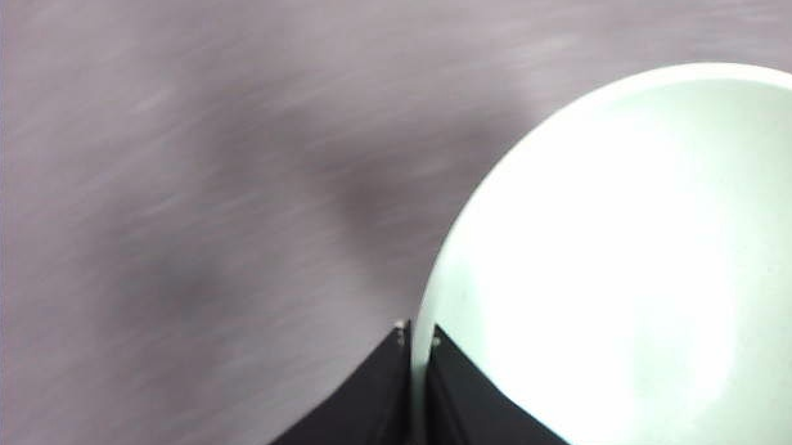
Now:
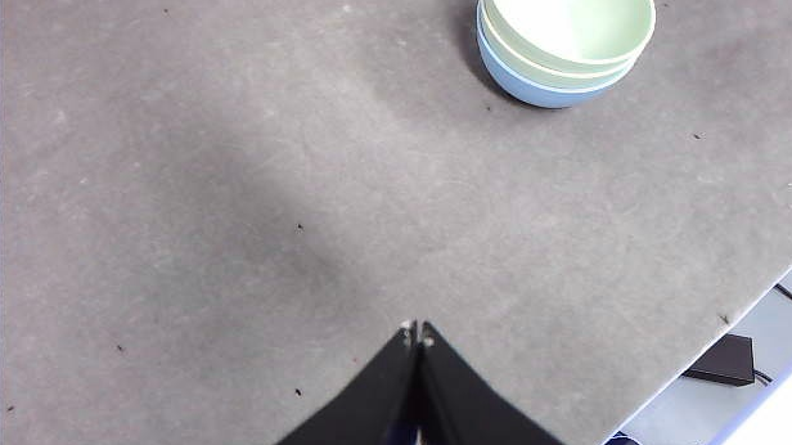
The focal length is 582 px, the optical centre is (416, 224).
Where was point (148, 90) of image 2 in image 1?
[291, 81]
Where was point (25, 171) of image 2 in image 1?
[104, 154]
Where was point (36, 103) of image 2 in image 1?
[140, 58]
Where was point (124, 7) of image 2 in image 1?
out of view
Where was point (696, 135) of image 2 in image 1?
out of view
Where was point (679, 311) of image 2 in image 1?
out of view
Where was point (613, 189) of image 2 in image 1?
out of view
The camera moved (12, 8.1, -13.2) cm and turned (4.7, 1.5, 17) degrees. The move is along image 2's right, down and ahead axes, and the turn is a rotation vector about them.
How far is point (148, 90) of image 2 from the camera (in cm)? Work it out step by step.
Match in image 1: (291, 81)
Lens distortion: small
Without the rotation = (291, 81) rotated by (-4.7, -1.5, -17) degrees = (248, 174)
Shift in x = 248 - 148 = 100 px
Pixels from centre = 248 - 416 = -168 px
Depth = (focal length * move right - pixels from centre * move ahead) / shift = (582 * 12 - (-168) * (-13.2)) / 100 = (6984 - 2217.6) / 100 = 4766.4 / 100 = 47.7 cm
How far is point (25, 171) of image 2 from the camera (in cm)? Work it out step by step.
Match in image 1: (104, 154)
Lens distortion: small
Without the rotation = (104, 154) rotated by (-4.7, -1.5, -17) degrees = (84, 298)
Shift in y = 298 - 171 = 127 px
Pixels from centre = 298 - 224 = 74 px
Depth = (focal length * move down - pixels from centre * move ahead) / shift = (582 * 8.1 - 74 * (-13.2)) / 127 = (4714.2 - (-976.8)) / 127 = 5691 / 127 = 44.8 cm
